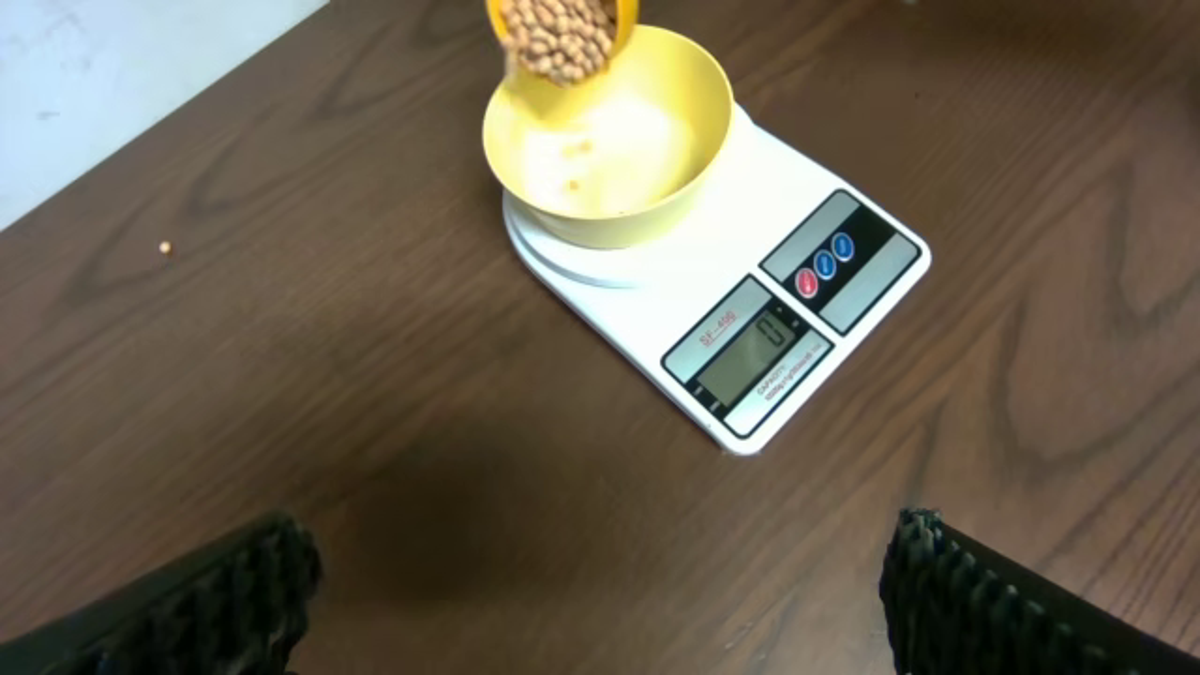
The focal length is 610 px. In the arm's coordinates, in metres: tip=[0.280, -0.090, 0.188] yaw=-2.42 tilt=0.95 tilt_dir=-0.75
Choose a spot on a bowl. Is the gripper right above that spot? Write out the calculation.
Bowl: pixel (602, 149)
Where the gripper would land: (661, 620)
Gap right in the picture ≈ -0.020 m
Gap up in the picture ≈ 0.223 m
Picture right, in the arm's axes = (cos(yaw), sin(yaw)) = (cos(-2.42), sin(-2.42)) = (-0.751, -0.661)
Picture up, in the arm's axes = (-sin(yaw), cos(yaw)) = (0.661, -0.751)
Move = gap right × picture right + gap up × picture up = -0.020 × (-0.751, -0.661) + 0.223 × (0.661, -0.751) = (0.162, -0.154) m
New position = tip + move = (0.280, -0.090) + (0.162, -0.154) = (0.442, -0.244) m
Distance to move = √(0.162² + (-0.154)²) = 0.224 m
Lined up (within 0.02 m)? 0.224 ≥ 0.02, so no
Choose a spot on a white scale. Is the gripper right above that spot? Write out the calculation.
White scale: pixel (739, 302)
Where the gripper would land: (661, 620)
Gap right in the picture ≈ 0.045 m
Gap up in the picture ≈ 0.142 m
Picture right, in the arm's axes = (cos(yaw), sin(yaw)) = (cos(-2.42), sin(-2.42)) = (-0.751, -0.661)
Picture up, in the arm's axes = (-sin(yaw), cos(yaw)) = (0.661, -0.751)
Move = gap right × picture right + gap up × picture up = 0.045 × (-0.751, -0.661) + 0.142 × (0.661, -0.751) = (0.060, -0.136) m
New position = tip + move = (0.280, -0.090) + (0.060, -0.136) = (0.340, -0.226) m
Distance to move = √(0.060² + (-0.136)²) = 0.149 m
Lined up (within 0.02 m)? 0.149 ≥ 0.02, so no
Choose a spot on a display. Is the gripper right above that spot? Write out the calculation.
Display: pixel (764, 340)
Where the gripper would land: (661, 620)
Gap right in the picture ≈ 0.055 m
Gap up in the picture ≈ 0.123 m
Picture right, in the arm's axes = (cos(yaw), sin(yaw)) = (cos(-2.42), sin(-2.42)) = (-0.751, -0.661)
Picture up, in the arm's axes = (-sin(yaw), cos(yaw)) = (0.661, -0.751)
Move = gap right × picture right + gap up × picture up = 0.055 × (-0.751, -0.661) + 0.123 × (0.661, -0.751) = (0.040, -0.129) m
New position = tip + move = (0.280, -0.090) + (0.040, -0.129) = (0.320, -0.219) m
Distance to move = √(0.040² + (-0.129)²) = 0.135 m
Lined up (within 0.02 m)? 0.135 ≥ 0.02, so no
